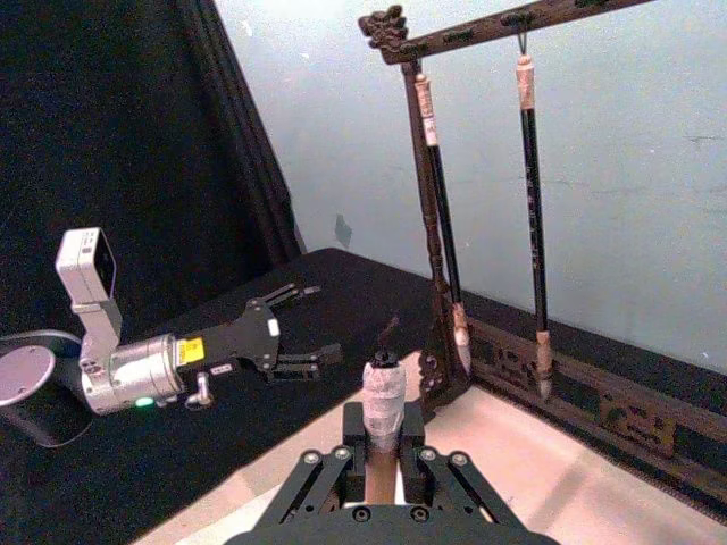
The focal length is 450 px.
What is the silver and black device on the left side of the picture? It is a robot arm with a black gripper.
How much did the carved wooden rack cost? Can't tell from the photo.
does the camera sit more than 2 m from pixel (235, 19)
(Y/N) N
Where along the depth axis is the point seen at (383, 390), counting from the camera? The depth is 0.135 m.
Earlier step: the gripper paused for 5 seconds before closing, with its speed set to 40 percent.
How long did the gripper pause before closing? The gripper paused for 5 seconds.
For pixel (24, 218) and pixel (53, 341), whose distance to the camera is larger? Pixel (24, 218) is the more distant one.
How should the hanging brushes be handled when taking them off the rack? Hold each one gently by its handle and lift its loop off the rack without crushing the bristles.
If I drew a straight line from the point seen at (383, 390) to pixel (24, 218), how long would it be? Around 0.875 m.
